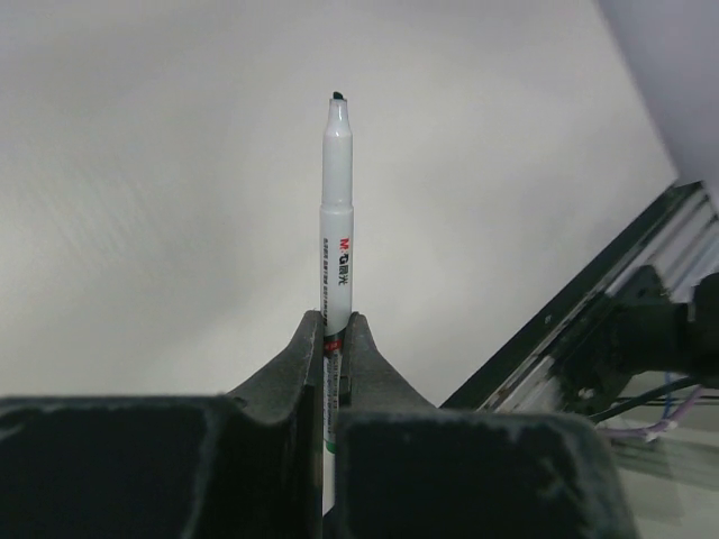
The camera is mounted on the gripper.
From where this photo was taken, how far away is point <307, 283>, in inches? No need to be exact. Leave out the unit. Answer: 12
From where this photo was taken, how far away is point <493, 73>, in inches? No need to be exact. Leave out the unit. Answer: 17
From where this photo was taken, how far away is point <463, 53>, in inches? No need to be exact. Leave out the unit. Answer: 16
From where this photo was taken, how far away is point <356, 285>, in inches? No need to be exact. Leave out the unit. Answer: 12
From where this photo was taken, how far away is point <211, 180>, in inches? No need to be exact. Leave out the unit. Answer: 11
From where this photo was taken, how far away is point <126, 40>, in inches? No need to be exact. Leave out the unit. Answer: 11
